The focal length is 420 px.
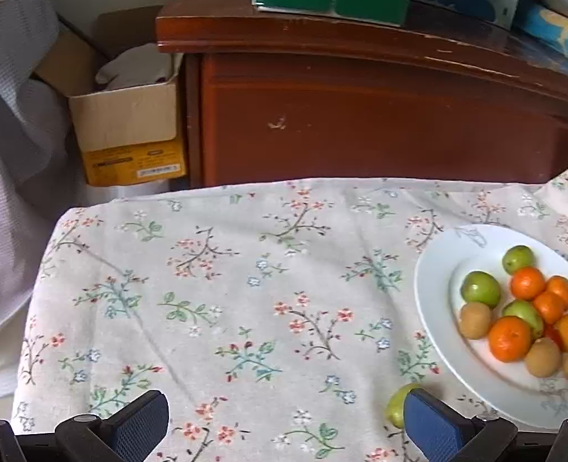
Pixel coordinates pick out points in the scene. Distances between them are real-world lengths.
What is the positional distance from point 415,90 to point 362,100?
4.9cm

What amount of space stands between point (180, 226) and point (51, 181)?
0.241 m

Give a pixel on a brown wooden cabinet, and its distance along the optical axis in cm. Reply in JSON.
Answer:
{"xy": [387, 115], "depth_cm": 35.9}

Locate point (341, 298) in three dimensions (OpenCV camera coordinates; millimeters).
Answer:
(42, 49, 300)

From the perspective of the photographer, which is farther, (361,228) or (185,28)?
(361,228)

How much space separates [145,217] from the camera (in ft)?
1.136

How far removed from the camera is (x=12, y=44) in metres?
0.346

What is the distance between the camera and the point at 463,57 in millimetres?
308

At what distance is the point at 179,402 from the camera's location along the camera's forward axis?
9.06 inches

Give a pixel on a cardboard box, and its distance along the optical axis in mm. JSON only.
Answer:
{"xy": [127, 132], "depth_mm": 453}

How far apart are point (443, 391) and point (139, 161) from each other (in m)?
0.426

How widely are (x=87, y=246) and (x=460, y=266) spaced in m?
0.312

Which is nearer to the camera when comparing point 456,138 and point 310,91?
point 310,91

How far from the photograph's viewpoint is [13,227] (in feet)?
1.320

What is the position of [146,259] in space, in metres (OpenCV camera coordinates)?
(-0.108, 0.020, 0.316)

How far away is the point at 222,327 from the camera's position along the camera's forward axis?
276 millimetres

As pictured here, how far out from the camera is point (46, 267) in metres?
0.298

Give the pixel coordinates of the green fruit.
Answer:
(396, 403)

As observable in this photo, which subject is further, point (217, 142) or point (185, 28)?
point (217, 142)

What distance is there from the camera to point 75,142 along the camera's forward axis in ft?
1.549
